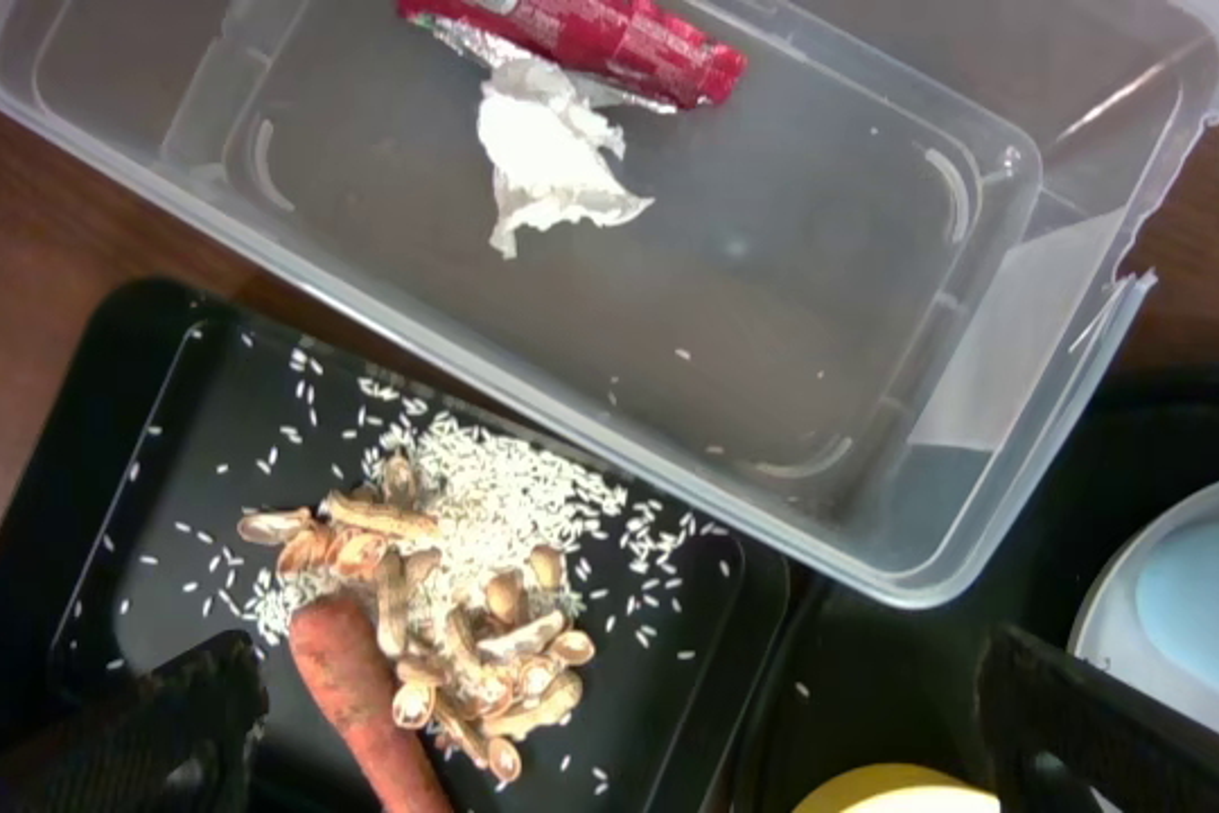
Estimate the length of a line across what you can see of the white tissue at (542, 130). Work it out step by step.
True size ≈ 6.3 cm
Edges: (520, 56), (571, 222)
Apparent size = sqrt((571 - 520)^2 + (222 - 56)^2) = 174 px
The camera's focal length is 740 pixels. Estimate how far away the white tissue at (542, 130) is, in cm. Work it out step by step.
Distance = focal length * true size / apparent size = 740 * 6.3 / 174 = 26.8 cm
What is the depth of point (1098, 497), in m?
0.29
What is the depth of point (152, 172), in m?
0.21
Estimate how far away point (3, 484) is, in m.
0.30
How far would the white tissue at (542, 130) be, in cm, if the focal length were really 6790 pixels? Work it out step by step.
Distance = focal length * true size / apparent size = 6790 * 6.3 / 174 = 245.8 cm
